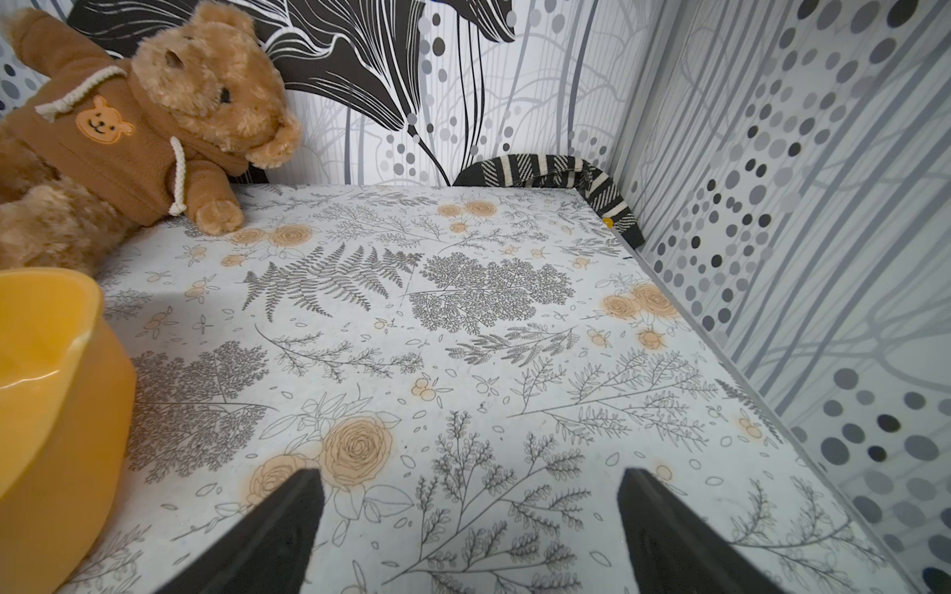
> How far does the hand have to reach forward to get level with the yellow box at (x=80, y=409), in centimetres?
4.6 centimetres more.
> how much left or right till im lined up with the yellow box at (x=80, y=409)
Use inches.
Something like 6.8 inches left.
